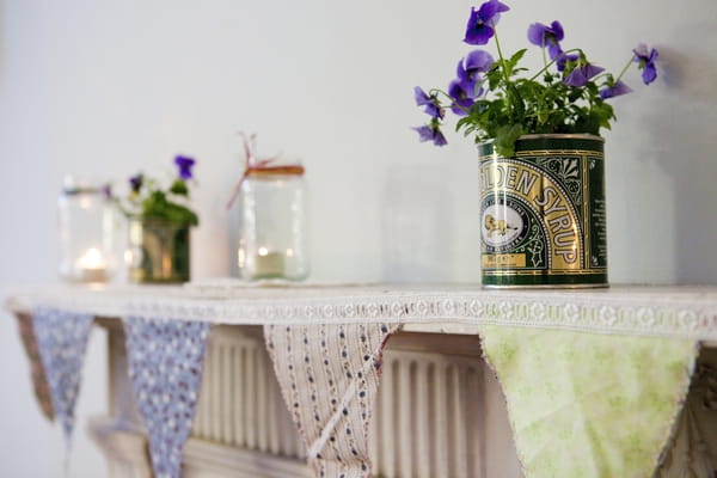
Would you say the green and gold tin located at column 544, row 213 is behind the glass jar with lid located at column 273, row 224, depth-wise, from the camera's view? no
what depth is the blue floral bunting triangle located at column 62, row 357 at
Use cm. 134.5
Measured from the camera, is the spot at column 431, row 263 farther than the spot at column 146, row 97? no
Depth reading at the spot at column 310, row 302? Use cm. 99.5
What depth would a depth sensor at the camera report for the spot at column 433, row 159? Use cm. 113.5
In three-dimensional space, how far apart are the blue floral bunting triangle located at column 62, row 357 and the spot at column 146, row 97? Use cm. 37.7
how far is the green and gold tin located at column 544, row 213 from the spot at column 431, row 263 in real life
Use cm. 26.0
